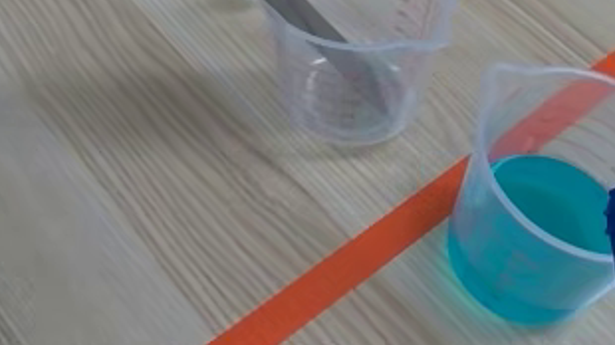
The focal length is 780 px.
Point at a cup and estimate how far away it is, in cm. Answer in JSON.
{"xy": [562, 133], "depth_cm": 35.6}
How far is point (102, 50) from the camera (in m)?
0.432
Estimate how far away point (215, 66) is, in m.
0.432
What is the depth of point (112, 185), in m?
0.387
